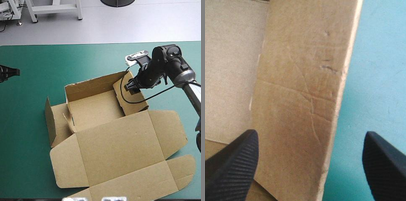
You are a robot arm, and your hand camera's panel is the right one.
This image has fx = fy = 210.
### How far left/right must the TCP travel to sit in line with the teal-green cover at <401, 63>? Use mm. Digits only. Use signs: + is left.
-98

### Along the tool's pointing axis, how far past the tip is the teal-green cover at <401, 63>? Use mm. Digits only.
117

